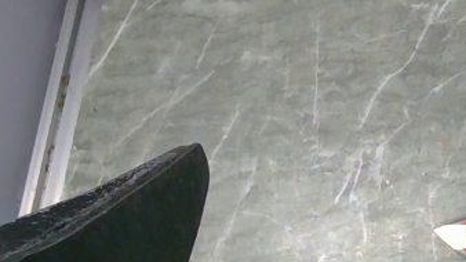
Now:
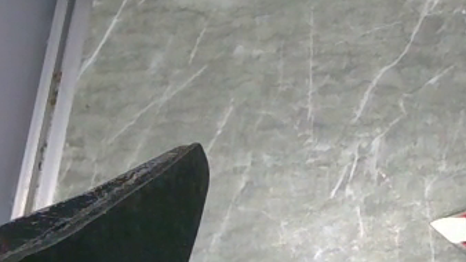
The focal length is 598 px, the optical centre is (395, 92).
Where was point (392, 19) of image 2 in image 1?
[397, 28]
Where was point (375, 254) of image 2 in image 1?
[378, 260]
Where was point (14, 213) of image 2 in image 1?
[20, 214]
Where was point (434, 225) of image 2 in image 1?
[437, 232]
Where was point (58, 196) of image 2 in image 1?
[63, 198]
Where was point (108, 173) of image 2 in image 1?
[113, 175]
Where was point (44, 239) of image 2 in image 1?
on the gripper
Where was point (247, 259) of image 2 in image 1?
out of view
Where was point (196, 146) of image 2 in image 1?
on the gripper
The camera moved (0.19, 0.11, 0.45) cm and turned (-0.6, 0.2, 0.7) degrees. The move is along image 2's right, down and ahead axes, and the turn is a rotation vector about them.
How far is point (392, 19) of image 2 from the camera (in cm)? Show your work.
In image 1: (397, 28)
Lens distortion: small
With the camera's turn undone = (397, 28) rotated by (0.6, -0.2, -0.7) degrees = (394, 22)
Shift in y = 22 - 19 = 3 px, too small to triangulate
Depth by eye ~ 44.6 cm
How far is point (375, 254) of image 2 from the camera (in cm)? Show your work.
In image 1: (378, 260)
Lens distortion: small
With the camera's turn undone = (378, 260) rotated by (0.6, -0.2, -0.7) degrees = (378, 253)
Shift in x = 378 - 375 = 3 px, too small to triangulate
Depth by eye ~ 40.2 cm
